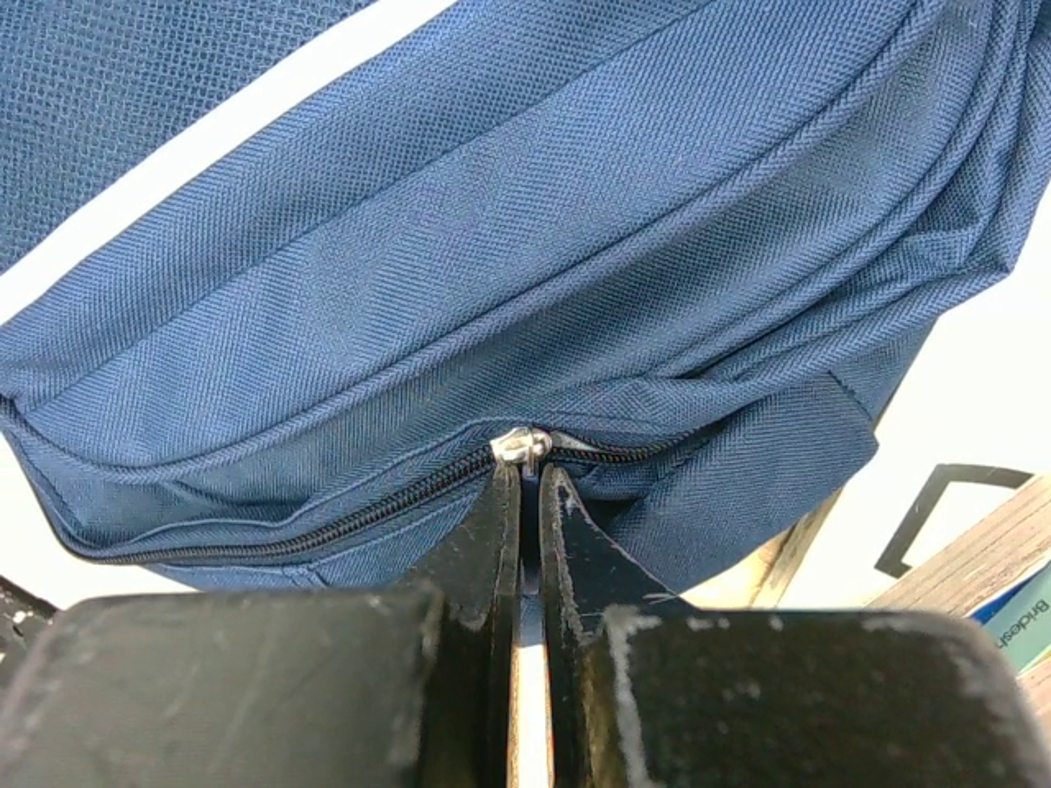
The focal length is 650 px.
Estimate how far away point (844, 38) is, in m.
0.113
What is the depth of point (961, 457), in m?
0.179
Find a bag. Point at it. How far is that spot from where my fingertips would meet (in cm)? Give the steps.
Where the fingertips would meet: pixel (532, 482), depth: about 14.9 cm
Bag: pixel (493, 214), depth: about 12.7 cm
Ahead = object depth - fingertip depth = 12.7 - 14.9 = -2.2 cm
Right of the fingertips: about -0.8 cm
Down from the fingertips: about -5.5 cm
Straight-line distance = sqrt(ahead^2 + right^2 + down^2) = sqrt((-2.2)^2 + (-0.8)^2 + (-5.5)^2) = 6.0 cm
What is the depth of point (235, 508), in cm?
15.9
